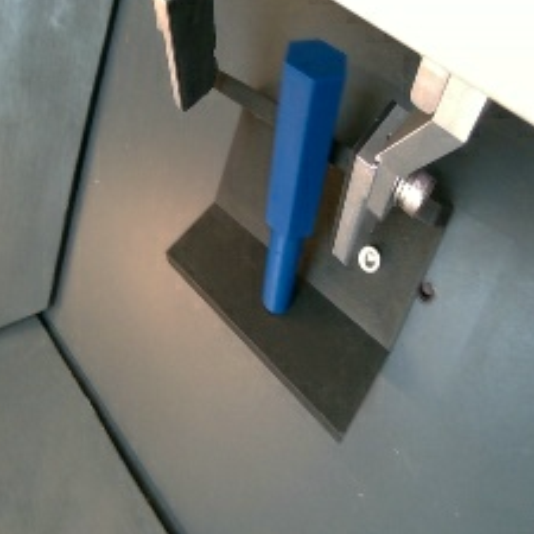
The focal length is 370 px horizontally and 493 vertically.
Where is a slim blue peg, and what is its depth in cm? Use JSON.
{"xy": [314, 72], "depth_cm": 11.5}
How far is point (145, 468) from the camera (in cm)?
28.5
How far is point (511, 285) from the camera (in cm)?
15.4
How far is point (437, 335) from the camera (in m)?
0.169
